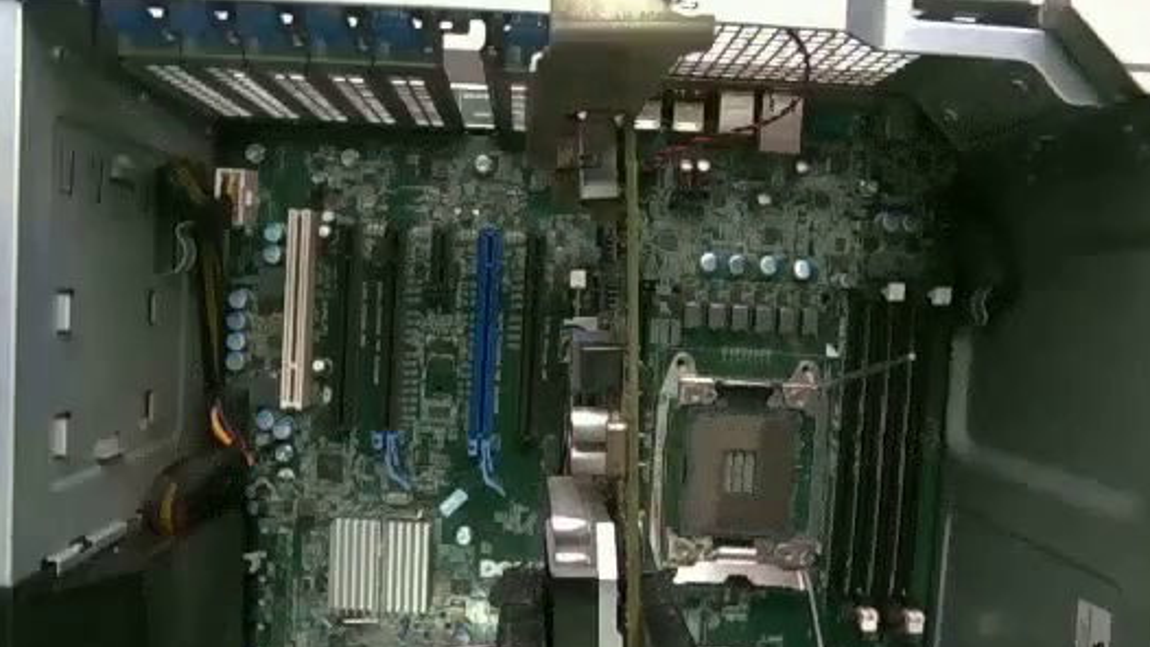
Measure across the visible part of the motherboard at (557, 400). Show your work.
True size ≈ 31.0 cm
Endpoints: (231, 414), (935, 384)
Size in pixels = sqrt((935 - 231)^2 + (414 - 384)^2) = 705 px
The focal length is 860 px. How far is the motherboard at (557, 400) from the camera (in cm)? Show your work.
Distance from the camera = focal length * true size / size in pixels = 860 * 31.0 / 705 = 37.8 cm
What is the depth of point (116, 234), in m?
0.294
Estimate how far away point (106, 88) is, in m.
0.281
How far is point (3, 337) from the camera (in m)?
0.237
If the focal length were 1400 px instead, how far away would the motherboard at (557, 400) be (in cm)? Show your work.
Distance from the camera = focal length * true size / size in pixels = 1400 * 31.0 / 705 = 61.6 cm
